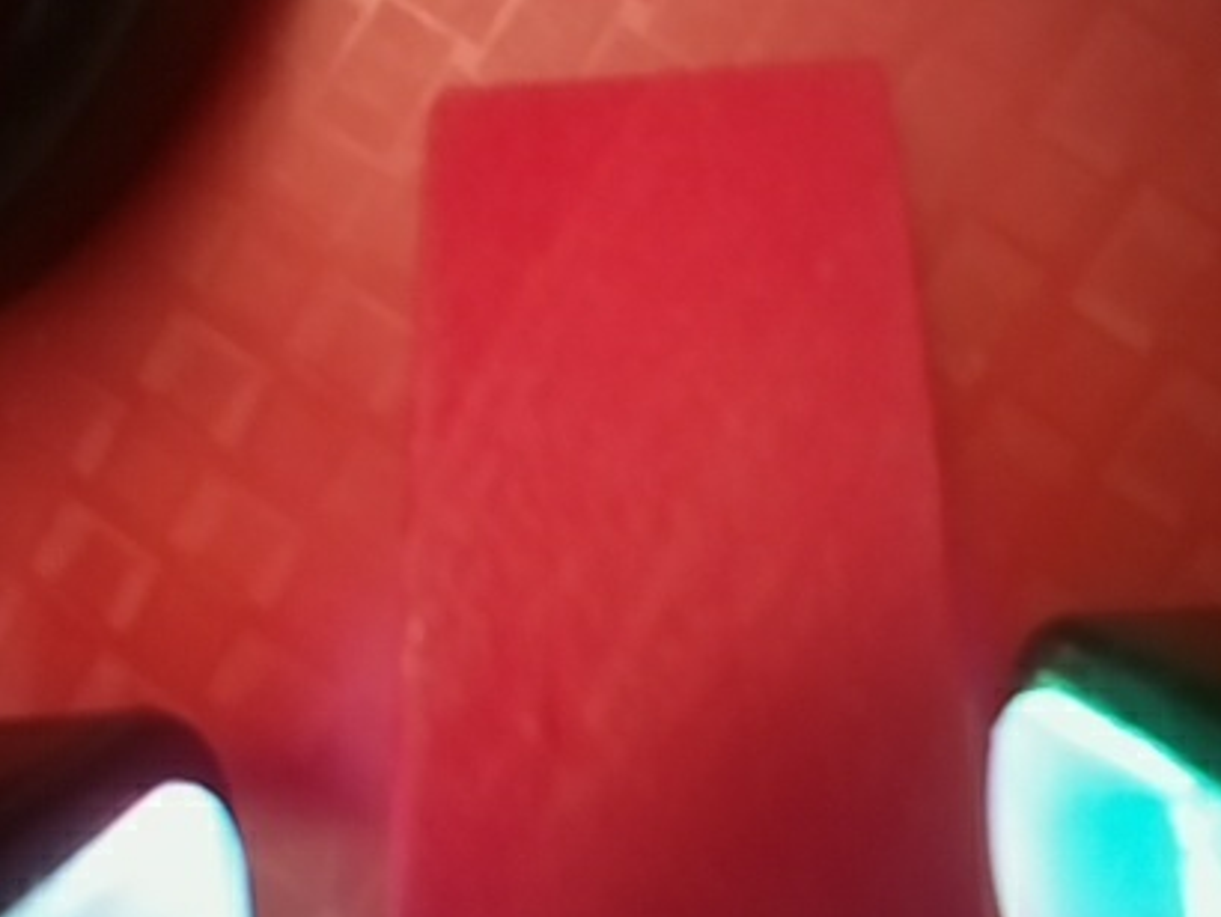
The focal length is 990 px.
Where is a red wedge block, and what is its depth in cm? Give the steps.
Position in the image: (692, 811)
Opposite edges: (417, 600), (944, 587)
Apparent size = √((944 − 417)² + (600 − 587)²) = 527 px
Actual size ≈ 2.8 cm
Depth = focal length × actual size / apparent size = 990 × 2.8 / 527 = 5.3 cm
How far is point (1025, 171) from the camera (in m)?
0.062
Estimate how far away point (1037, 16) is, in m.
0.062
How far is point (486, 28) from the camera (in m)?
0.066
